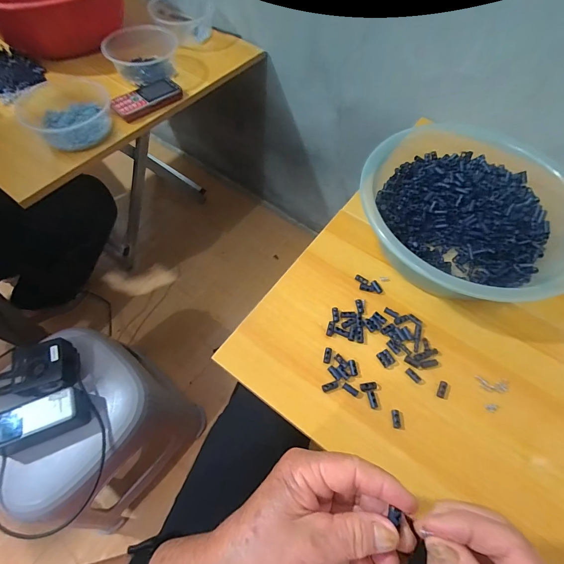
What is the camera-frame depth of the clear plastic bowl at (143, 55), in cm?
66.0
